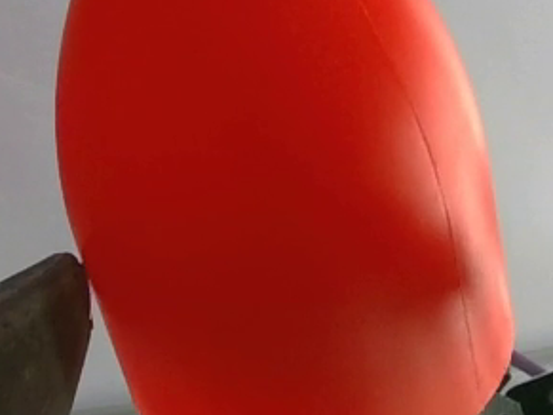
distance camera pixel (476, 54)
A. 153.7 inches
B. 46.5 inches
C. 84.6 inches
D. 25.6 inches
D
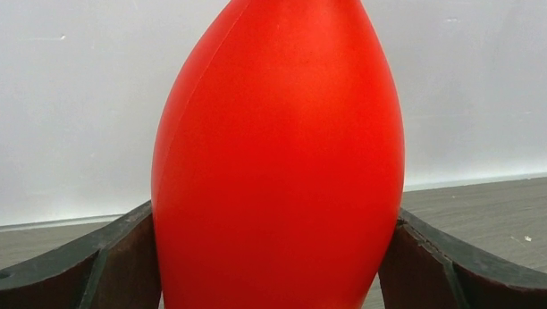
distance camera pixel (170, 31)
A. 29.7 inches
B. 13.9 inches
B
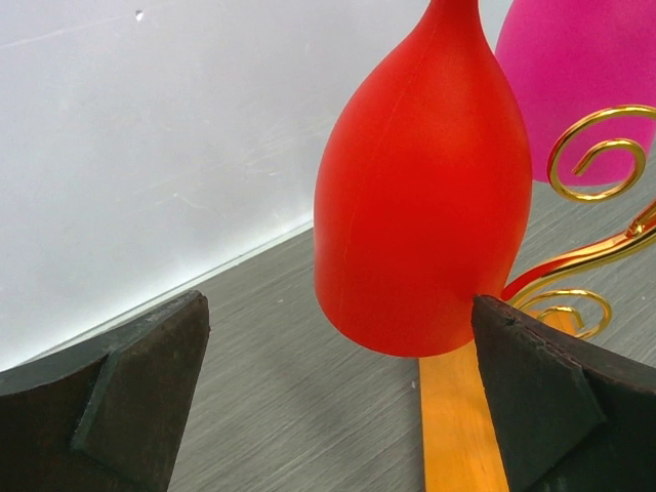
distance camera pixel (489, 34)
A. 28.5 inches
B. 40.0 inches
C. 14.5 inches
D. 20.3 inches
D
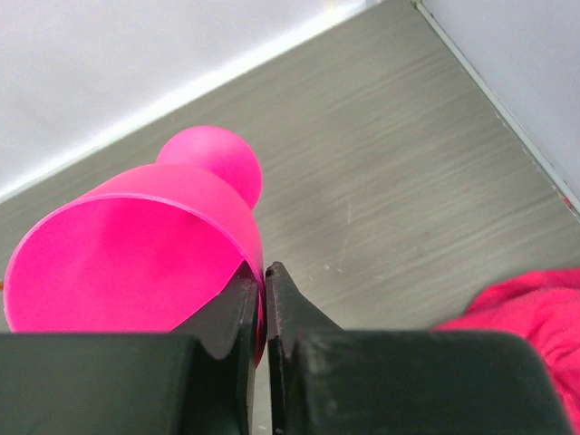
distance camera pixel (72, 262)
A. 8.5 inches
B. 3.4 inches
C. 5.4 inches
C
